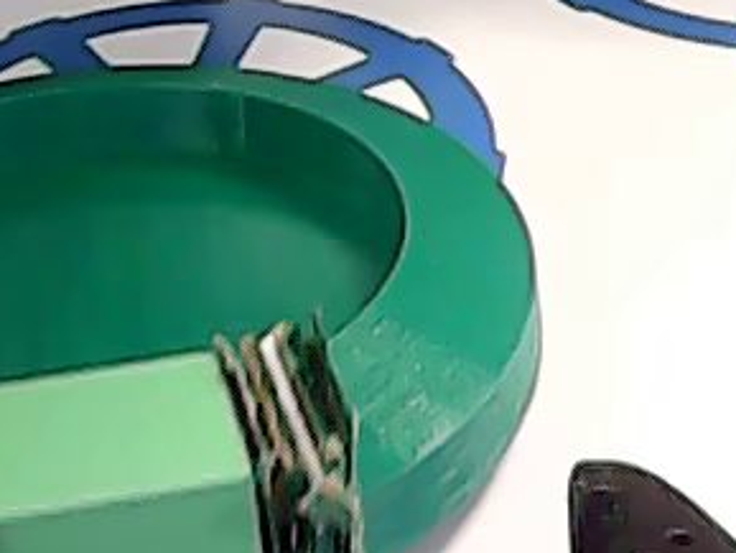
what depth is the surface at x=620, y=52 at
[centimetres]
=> About 32.6 cm.
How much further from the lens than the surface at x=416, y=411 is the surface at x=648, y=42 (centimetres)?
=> About 12.0 cm.
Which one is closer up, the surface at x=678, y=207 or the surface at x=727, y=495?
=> The surface at x=727, y=495.
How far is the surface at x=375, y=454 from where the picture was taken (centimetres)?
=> About 20.2 cm.
